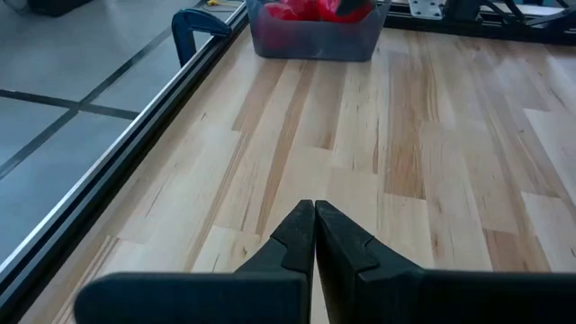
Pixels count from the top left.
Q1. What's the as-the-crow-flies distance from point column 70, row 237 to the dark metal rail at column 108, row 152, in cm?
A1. 8.5 cm

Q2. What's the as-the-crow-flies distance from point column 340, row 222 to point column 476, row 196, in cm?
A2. 24.1 cm

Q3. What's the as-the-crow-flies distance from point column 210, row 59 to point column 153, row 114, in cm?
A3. 12.9 cm

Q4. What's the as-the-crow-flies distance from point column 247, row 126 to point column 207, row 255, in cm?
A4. 15.4 cm

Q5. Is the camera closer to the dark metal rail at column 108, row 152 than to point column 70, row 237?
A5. nope

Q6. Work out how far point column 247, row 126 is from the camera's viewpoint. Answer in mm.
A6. 328 mm

